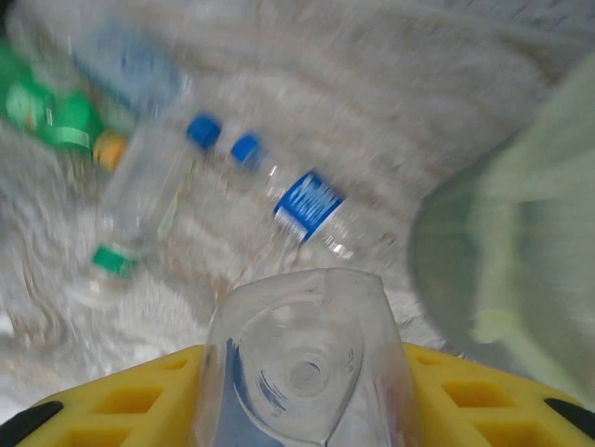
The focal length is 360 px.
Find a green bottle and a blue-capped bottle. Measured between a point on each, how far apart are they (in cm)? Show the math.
Green bottle: at (65, 121), depth ≈ 31.0 cm
Blue-capped bottle: at (314, 211), depth ≈ 31.4 cm
Offset across the image ≈ 22.8 cm
Depth offset = 31.4 - 31.0 = 0.4 cm
Total distance = √(offset across the image² + depth offset²) = √(22.8² + 0.4²) = 22.8 cm
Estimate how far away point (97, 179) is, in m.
0.36
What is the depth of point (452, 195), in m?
0.31
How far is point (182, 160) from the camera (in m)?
0.32
